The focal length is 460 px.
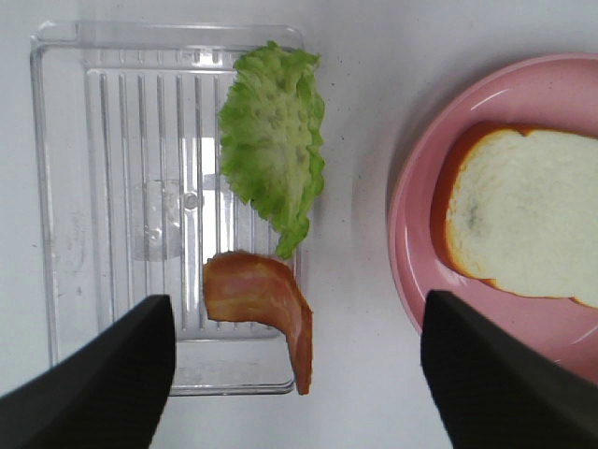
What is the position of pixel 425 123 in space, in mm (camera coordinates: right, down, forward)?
(81, -50, 291)

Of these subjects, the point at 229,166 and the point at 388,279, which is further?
the point at 388,279

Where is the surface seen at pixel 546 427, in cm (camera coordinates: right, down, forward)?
(3.6, 3.2, 6.7)

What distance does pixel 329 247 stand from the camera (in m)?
0.300

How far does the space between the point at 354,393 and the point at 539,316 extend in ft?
0.438

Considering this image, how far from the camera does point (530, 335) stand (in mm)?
310

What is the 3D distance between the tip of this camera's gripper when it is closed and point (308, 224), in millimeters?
89

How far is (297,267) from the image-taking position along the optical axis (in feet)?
0.984

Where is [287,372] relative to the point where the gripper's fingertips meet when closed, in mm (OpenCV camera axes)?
(-6, 64, 141)

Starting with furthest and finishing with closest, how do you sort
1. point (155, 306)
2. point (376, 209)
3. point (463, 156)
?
1. point (376, 209)
2. point (463, 156)
3. point (155, 306)

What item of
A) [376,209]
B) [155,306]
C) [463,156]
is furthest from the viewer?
[376,209]

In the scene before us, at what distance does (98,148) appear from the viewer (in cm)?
28.0

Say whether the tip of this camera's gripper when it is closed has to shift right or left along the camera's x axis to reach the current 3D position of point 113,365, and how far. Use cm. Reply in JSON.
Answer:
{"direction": "left", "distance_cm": 3.3}

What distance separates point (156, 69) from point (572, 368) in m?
0.323

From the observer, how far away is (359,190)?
0.295 m

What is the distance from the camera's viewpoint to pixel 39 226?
285 millimetres

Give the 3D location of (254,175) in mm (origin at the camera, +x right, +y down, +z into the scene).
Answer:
(-26, -17, 278)

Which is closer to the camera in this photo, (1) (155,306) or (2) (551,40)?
(1) (155,306)

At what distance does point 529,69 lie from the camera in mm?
265

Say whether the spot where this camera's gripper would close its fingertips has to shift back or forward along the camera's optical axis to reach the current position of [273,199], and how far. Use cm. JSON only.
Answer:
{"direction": "forward", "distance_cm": 15.7}

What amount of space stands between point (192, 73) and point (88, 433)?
0.236m

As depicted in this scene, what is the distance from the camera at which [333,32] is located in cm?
27.9

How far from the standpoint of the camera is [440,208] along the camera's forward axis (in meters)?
0.282

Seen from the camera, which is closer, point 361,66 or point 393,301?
point 361,66

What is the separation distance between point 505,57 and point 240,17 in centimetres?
16.4

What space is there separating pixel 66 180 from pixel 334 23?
188 mm

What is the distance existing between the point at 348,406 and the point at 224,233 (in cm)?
14.7
